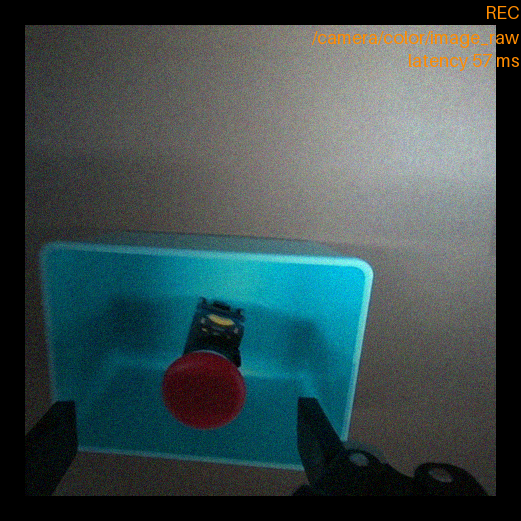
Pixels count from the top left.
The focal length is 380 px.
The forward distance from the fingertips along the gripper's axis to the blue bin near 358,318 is 0.6 cm.
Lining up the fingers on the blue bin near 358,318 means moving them 7.4 cm to the right and 3.8 cm up.
